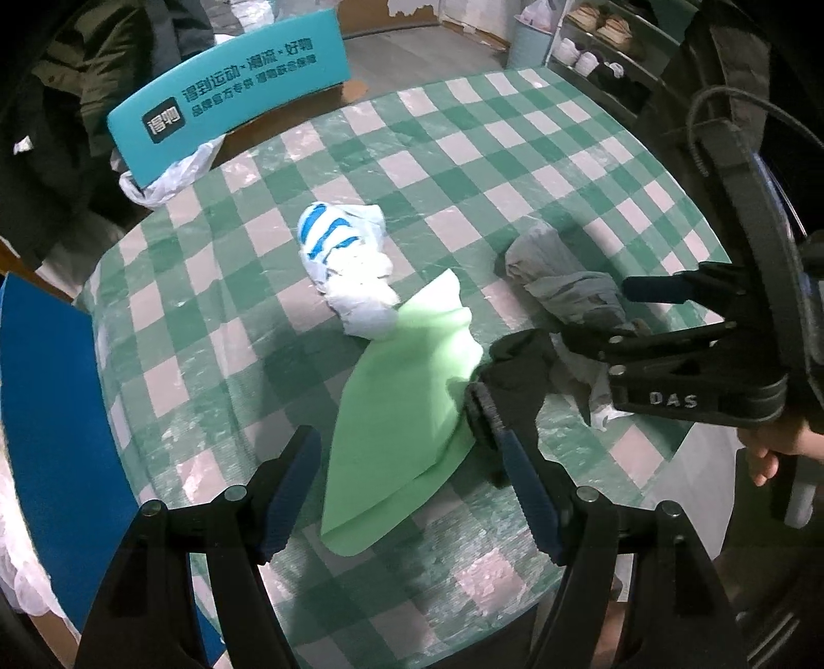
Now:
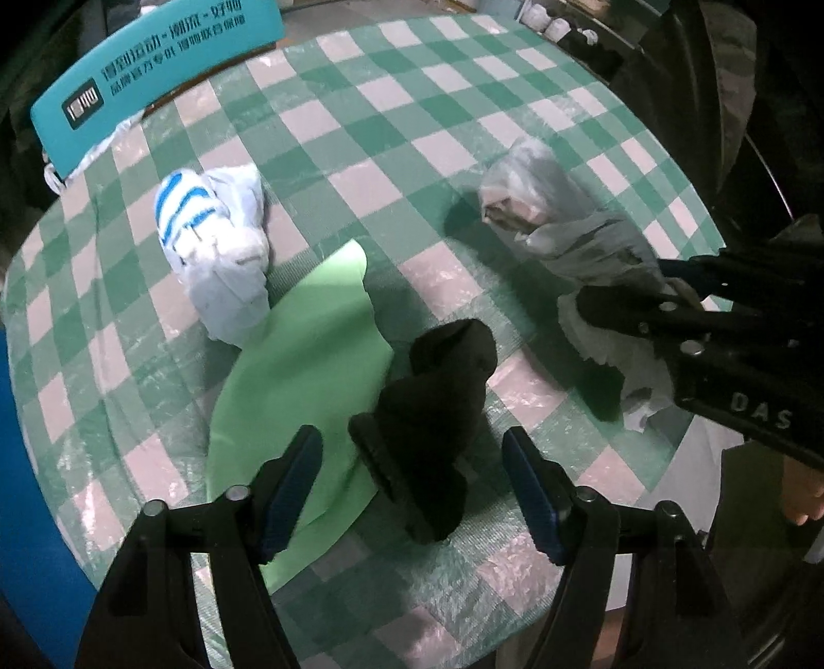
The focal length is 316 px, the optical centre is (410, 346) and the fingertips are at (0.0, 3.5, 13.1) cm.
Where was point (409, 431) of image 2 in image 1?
[497, 404]
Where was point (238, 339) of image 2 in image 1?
[377, 334]
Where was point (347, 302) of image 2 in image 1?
[449, 314]
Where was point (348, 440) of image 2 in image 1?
[454, 411]
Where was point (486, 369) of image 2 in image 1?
[547, 363]
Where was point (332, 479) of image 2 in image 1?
[438, 441]
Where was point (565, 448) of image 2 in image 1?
[579, 444]
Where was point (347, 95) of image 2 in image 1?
[430, 149]
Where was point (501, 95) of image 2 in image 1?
[548, 149]
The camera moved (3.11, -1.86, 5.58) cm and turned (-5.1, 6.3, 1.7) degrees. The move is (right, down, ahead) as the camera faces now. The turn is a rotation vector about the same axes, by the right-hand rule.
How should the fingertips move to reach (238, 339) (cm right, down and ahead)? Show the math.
In image 1: (377, 334)
Lens distortion: too large to triangulate
Depth ≈ 11.3 cm
Right of the camera ≈ -6.9 cm
Down from the camera ≈ -0.3 cm
From the fingertips = (right, down, depth) − fingertips = (-6.9, -0.3, 11.3) − (0.0, 3.5, 13.1) = (-6.9, -3.8, -1.8) cm
If I closed now, would that point be between the fingertips? no
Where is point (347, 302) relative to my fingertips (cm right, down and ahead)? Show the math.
In image 1: (449, 314)
Lens distortion: small
With the camera's turn undone = (449, 314) rotated by (5.1, -6.3, -1.7) degrees = (413, 285)
Parallax in x = 413 − 347 = 66 px
Pixels from centre = 413 − 410 = 3 px
Depth = (focal length × move right − pixels from centre × move ahead) ÷ parallax = (316 × 3.11 − 3 × 5.58) ÷ 66 = (982.76 − 16.74) ÷ 66 = 966.02 ÷ 66 = 14.6 cm
Right of the camera = (x − centre x) × depth ÷ focal length = (347 − 410) × 14.6 ÷ 316 = -2.9 cm
Down from the camera = (y − centre y) × depth ÷ focal length = (302 − 346) × 14.6 ÷ 316 = -2.0 cm
From the fingertips = (right, down, depth) − fingertips = (-2.9, -2.0, 14.6) − (0.0, 3.5, 13.1) = (-2.9, -5.5, 1.5) cm
If I closed now, would that point be between the fingertips? no
